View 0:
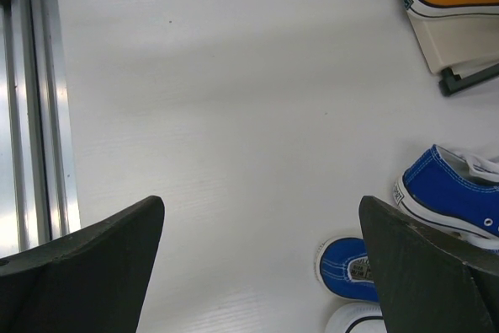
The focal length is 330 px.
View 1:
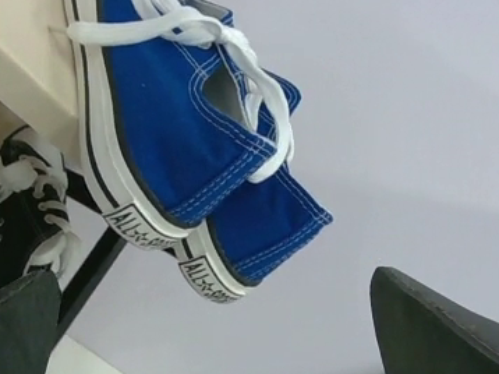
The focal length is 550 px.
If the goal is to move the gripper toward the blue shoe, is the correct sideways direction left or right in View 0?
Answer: Right.
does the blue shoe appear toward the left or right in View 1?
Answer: Left.
